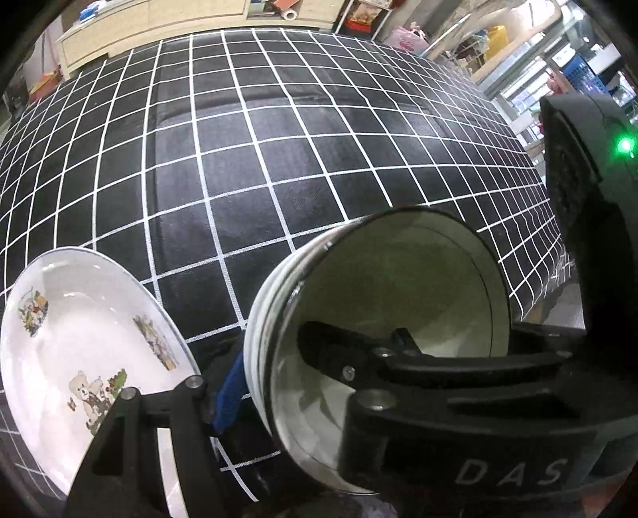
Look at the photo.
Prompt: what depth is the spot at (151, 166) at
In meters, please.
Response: about 0.120 meters

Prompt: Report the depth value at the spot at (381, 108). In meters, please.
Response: about 0.211 meters

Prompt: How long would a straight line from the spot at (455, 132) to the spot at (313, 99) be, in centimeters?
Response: about 20.2 centimeters

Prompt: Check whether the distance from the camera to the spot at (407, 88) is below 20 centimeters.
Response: no

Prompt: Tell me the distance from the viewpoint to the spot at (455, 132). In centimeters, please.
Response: about 25.5 centimeters

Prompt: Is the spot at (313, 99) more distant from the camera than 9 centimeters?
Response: yes

